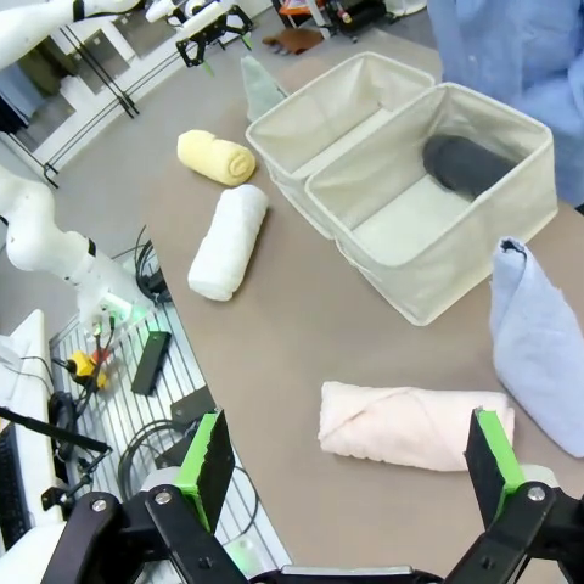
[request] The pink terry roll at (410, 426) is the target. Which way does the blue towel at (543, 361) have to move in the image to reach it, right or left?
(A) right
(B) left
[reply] B
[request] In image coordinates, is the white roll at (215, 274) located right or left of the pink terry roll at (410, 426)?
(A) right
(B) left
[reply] B
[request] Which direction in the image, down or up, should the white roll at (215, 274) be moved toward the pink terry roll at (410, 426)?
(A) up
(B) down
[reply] B
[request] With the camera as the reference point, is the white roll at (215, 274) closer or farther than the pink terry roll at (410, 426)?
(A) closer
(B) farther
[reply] B
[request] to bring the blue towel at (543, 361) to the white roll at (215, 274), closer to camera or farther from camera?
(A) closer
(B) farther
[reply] B
